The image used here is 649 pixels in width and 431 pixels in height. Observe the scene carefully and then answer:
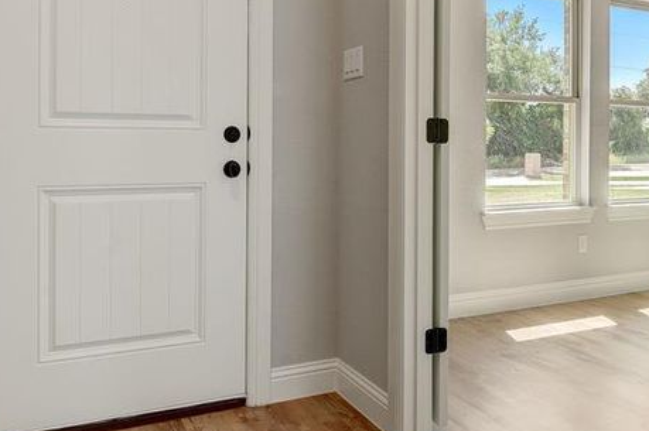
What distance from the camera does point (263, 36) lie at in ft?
7.60

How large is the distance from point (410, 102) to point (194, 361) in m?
1.22

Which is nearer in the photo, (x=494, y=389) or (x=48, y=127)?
(x=48, y=127)

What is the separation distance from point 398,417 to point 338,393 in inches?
18.6

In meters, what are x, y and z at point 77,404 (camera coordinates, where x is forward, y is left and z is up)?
(2.23, 0.83, -0.63)

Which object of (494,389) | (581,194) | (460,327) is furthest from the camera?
(581,194)

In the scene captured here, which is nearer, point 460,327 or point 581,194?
point 460,327

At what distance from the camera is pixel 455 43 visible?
3.64m

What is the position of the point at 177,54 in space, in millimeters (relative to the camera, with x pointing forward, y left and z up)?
(2212, 523, 578)

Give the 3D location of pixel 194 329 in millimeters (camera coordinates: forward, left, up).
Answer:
(2365, 471, -409)

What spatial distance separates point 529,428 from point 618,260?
250cm

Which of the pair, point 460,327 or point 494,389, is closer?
point 494,389

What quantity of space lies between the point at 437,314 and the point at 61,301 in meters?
1.26

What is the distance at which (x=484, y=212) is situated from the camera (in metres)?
3.84

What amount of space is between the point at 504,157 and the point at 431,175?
208 centimetres

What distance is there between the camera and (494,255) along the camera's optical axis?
3.89 m

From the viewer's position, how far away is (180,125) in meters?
2.25

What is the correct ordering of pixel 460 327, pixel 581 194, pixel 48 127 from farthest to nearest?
pixel 581 194, pixel 460 327, pixel 48 127

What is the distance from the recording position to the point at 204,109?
7.46ft

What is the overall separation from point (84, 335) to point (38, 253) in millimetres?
319

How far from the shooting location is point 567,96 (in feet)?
13.5

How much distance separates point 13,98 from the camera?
2.04 m

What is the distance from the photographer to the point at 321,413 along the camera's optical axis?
7.83 feet
